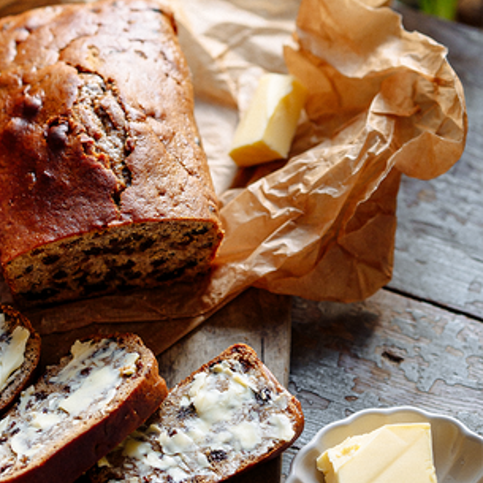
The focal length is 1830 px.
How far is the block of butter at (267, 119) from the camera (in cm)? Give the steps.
Edge pixels: (279, 74), (248, 166)
Actual size ≈ 5.1 cm
Size in pixels = √((279 − 248)² + (166 − 74)²) = 97 px
Depth = focal length × actual size ÷ size in pixels = 1830 × 5.1 ÷ 97 = 96.2 cm
